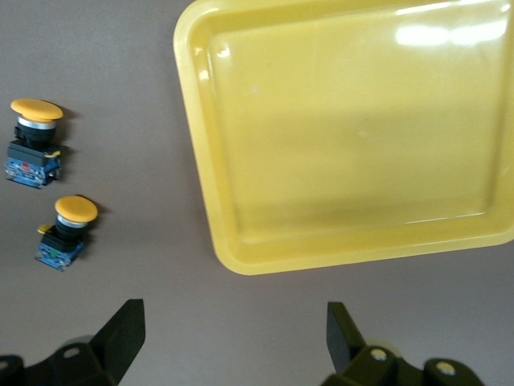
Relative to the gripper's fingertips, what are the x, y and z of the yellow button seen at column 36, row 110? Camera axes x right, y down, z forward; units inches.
(-7.4, -5.3, 4.4)
